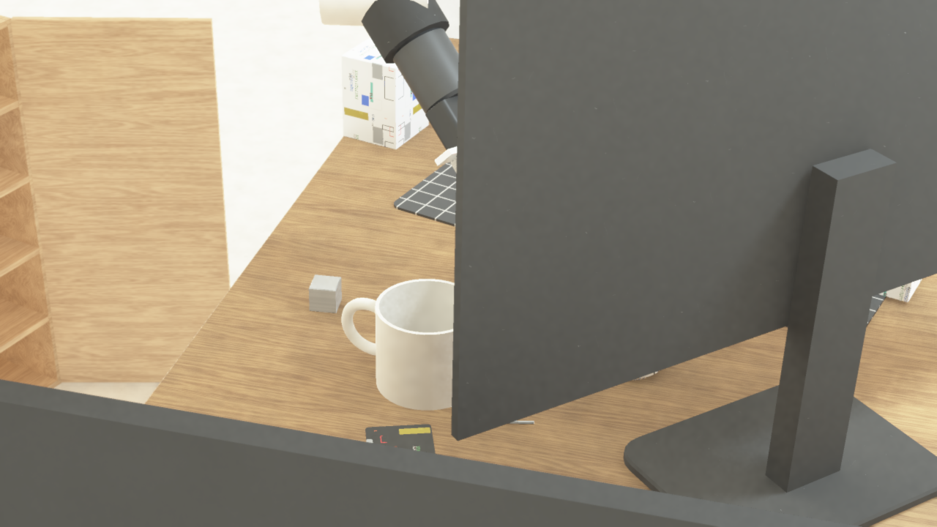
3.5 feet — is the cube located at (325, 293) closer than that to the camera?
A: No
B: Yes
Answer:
A
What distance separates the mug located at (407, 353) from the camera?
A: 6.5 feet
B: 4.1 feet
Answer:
B
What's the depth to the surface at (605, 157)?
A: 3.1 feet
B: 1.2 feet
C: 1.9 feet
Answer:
A
